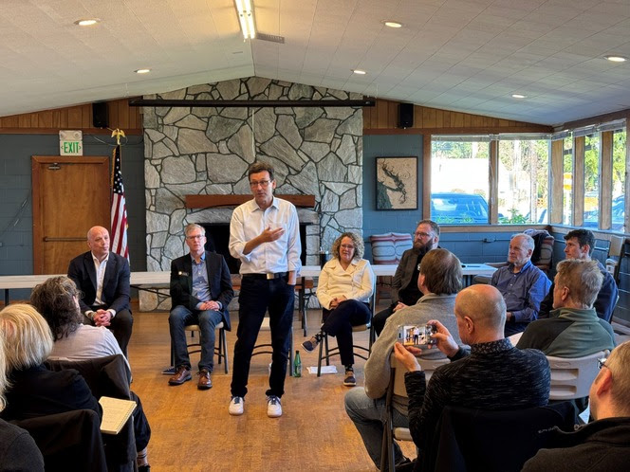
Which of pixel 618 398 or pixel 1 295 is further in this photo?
pixel 1 295

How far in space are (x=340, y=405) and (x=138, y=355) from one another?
2340 mm

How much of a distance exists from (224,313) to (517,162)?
226 inches

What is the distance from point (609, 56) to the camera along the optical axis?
548cm

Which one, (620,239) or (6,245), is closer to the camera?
(620,239)

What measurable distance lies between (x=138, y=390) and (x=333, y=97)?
505 centimetres

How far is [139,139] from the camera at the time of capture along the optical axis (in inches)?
369

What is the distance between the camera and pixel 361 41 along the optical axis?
636cm

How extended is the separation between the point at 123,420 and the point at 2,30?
10.8ft

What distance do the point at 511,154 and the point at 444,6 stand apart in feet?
18.4

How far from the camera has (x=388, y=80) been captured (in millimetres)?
8117

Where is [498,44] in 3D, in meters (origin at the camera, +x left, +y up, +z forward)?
(-1.39, 1.45, 5.61)

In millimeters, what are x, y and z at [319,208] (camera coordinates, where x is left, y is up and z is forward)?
(-53, 336, 9227)

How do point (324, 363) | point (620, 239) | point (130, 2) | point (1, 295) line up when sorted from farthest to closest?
point (1, 295) → point (620, 239) → point (324, 363) → point (130, 2)

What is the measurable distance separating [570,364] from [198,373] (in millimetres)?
3387

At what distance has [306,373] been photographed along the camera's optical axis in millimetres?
5750

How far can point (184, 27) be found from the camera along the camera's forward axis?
613 centimetres

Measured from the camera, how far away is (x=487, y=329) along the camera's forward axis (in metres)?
2.39

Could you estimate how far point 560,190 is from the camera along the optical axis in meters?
9.78

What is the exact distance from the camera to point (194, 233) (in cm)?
569

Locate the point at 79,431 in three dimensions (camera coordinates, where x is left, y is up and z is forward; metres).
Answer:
(0.75, -0.62, 2.37)

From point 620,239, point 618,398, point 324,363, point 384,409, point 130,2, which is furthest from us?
point 620,239

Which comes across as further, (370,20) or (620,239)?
(620,239)
